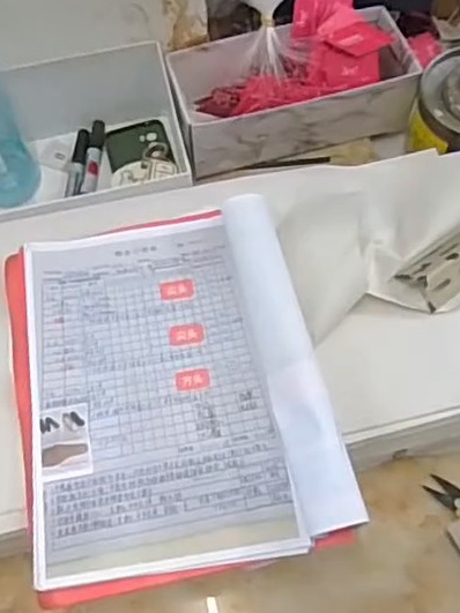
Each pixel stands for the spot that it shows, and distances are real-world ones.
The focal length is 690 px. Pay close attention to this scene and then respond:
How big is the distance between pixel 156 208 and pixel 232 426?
0.229 meters

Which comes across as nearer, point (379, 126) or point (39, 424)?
point (39, 424)

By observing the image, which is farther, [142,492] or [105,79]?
[105,79]

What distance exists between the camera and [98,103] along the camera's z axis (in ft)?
2.837

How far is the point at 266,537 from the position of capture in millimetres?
545

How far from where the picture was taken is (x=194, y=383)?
1.954 feet

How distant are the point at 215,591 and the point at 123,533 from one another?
131 mm

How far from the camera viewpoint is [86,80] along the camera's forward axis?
846 mm

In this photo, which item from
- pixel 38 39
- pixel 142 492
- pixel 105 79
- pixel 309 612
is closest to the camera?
pixel 142 492

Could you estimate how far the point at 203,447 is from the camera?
57.5 centimetres

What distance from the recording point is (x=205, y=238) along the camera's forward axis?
0.644 meters

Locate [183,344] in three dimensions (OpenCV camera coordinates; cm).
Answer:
(-4.1, 3.3, 60.9)

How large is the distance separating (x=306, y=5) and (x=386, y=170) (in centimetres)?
28.7

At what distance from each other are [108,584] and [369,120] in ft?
1.948

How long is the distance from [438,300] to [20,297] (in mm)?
377

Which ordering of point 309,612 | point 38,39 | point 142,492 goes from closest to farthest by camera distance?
point 142,492 < point 309,612 < point 38,39

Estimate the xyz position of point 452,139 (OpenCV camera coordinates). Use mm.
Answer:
(252, -190, 786)

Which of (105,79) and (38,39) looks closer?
(38,39)

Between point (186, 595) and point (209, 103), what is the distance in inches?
20.84

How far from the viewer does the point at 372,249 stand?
2.108ft

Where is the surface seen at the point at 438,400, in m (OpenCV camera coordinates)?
(0.179, 0.080, 0.599)

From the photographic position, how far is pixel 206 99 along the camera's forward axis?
0.808 metres

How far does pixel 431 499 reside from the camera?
2.195 feet
